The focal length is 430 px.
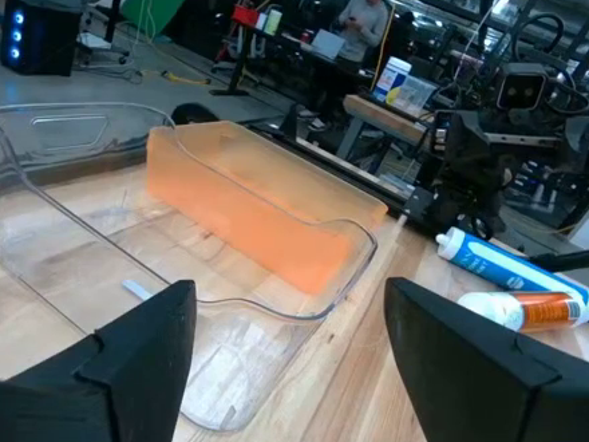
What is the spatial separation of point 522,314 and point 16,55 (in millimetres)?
3312

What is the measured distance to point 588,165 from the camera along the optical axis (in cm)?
53.5

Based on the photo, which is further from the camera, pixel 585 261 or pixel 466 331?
pixel 585 261

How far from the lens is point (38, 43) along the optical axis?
108.76 inches

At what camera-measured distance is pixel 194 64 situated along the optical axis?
157.43 inches

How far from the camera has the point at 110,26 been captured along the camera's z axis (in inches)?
139.54

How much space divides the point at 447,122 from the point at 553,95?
0.122 metres

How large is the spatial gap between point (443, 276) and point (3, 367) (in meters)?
0.525

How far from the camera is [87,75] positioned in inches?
130.23

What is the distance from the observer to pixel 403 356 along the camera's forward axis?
9.7 centimetres

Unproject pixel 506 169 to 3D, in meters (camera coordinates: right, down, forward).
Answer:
(0.304, -0.074, 0.653)

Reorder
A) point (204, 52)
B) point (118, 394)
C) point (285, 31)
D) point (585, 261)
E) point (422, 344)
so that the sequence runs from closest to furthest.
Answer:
1. point (118, 394)
2. point (422, 344)
3. point (585, 261)
4. point (285, 31)
5. point (204, 52)

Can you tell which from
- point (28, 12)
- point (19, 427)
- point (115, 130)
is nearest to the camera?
point (19, 427)

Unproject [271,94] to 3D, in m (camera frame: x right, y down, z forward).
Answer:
(-0.210, -1.091, 3.749)

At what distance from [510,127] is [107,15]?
12.766ft

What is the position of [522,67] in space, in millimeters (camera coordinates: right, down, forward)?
(267, -180, 533)

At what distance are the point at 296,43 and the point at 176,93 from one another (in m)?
1.207

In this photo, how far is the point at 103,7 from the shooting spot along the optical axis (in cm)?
352.2

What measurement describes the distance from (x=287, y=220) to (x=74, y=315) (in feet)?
0.694

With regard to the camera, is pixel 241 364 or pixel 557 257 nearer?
pixel 241 364

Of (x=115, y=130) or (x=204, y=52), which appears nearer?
(x=115, y=130)

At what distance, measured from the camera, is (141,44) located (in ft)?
13.465

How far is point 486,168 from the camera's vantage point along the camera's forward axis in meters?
0.665
